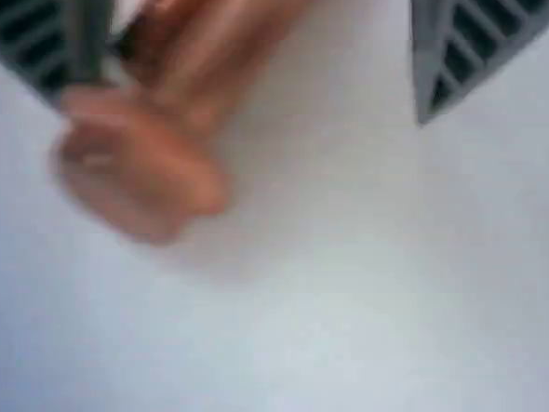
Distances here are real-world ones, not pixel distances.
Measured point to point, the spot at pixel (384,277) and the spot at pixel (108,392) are 13.0 centimeters apart.
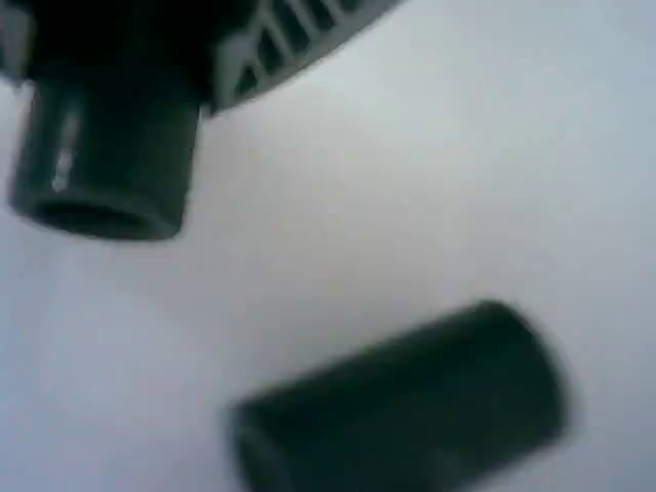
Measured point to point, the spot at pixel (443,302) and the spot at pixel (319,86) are 7.8 centimeters apart.
